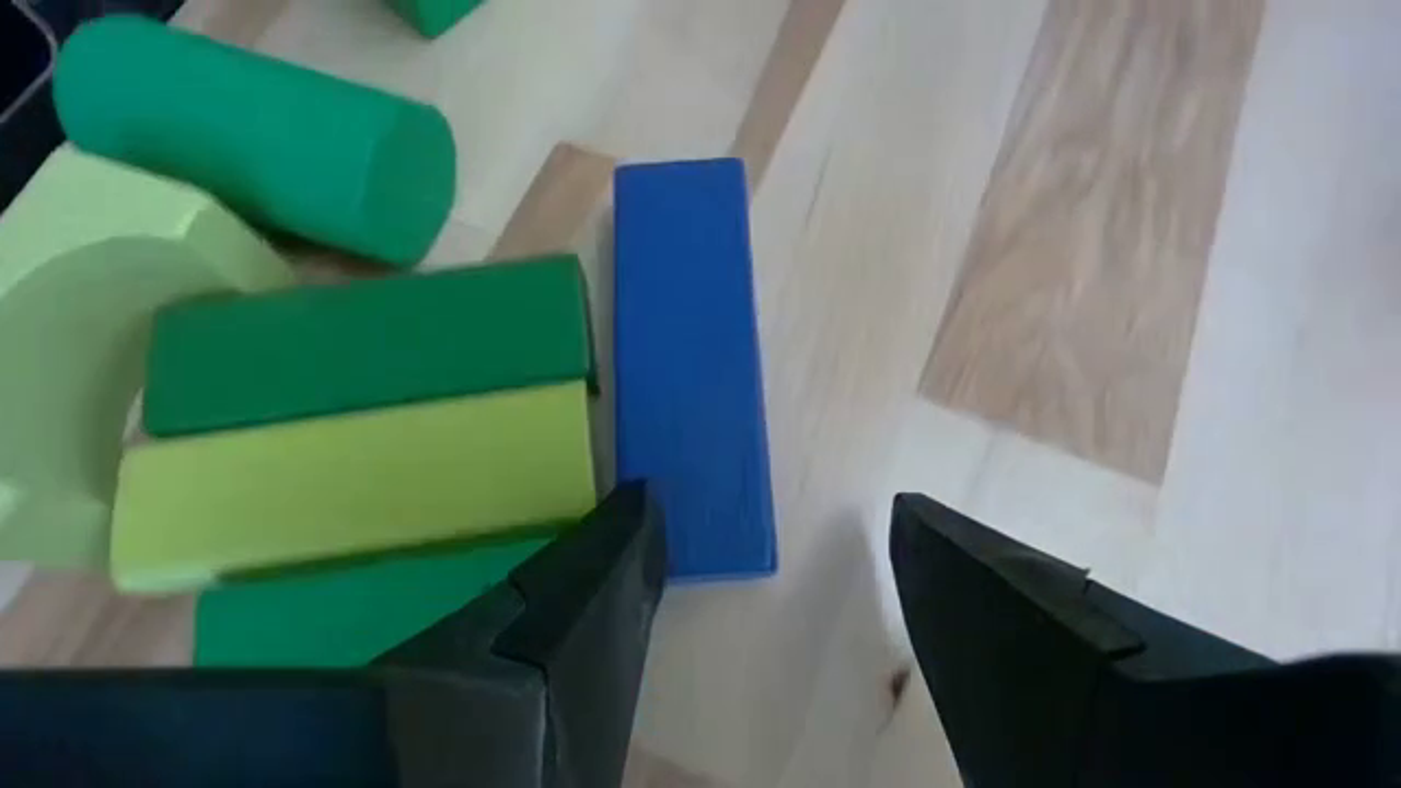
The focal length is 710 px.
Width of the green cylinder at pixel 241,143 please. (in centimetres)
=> 2.5 cm
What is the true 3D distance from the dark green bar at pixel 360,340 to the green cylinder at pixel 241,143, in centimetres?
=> 3.6 cm
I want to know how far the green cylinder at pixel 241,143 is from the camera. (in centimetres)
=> 11.0 cm
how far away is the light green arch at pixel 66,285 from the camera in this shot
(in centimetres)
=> 10.9 cm
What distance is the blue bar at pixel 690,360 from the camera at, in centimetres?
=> 11.5 cm
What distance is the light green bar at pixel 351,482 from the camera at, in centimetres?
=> 10.4 cm
